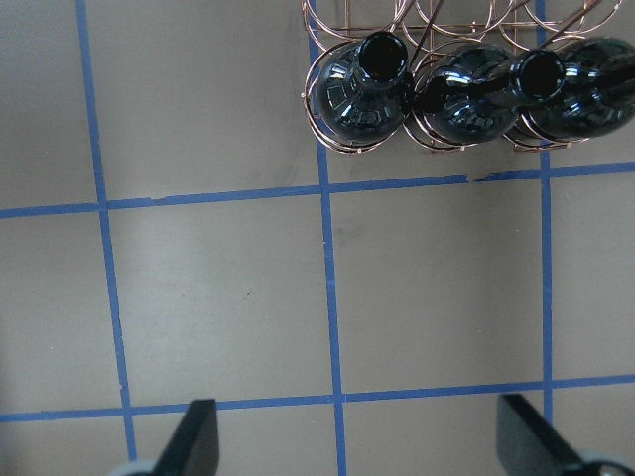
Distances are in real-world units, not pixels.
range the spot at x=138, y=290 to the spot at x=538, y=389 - 46 cm
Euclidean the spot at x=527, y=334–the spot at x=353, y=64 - 37 cm
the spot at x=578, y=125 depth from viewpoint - 33 cm
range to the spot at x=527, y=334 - 51 cm
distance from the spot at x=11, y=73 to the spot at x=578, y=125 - 55 cm
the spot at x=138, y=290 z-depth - 52 cm
